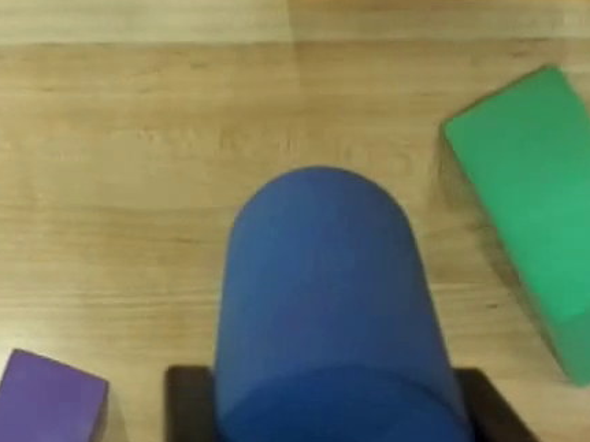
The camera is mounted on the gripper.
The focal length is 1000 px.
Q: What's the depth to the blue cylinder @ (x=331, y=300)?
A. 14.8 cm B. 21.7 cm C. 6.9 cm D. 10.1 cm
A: A
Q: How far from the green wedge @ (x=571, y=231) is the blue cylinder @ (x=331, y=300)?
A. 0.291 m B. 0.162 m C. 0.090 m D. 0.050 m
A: B
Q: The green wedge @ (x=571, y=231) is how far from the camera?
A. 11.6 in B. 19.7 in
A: A
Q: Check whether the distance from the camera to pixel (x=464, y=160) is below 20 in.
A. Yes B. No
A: A
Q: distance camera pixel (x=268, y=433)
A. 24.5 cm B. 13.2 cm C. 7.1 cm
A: B
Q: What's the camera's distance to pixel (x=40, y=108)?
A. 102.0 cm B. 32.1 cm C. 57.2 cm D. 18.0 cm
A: B
